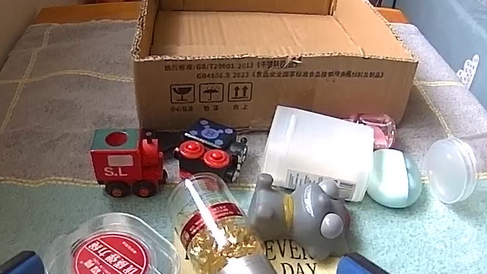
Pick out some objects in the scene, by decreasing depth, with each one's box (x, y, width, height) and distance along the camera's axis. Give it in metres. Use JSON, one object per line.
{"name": "clear plastic container", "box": [261, 106, 113, 95], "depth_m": 0.328}
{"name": "light blue oval case", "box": [367, 149, 55, 59], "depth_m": 0.326}
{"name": "red toy train", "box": [90, 129, 77, 69], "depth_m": 0.324}
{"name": "gray animal figurine", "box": [247, 173, 103, 87], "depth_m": 0.284}

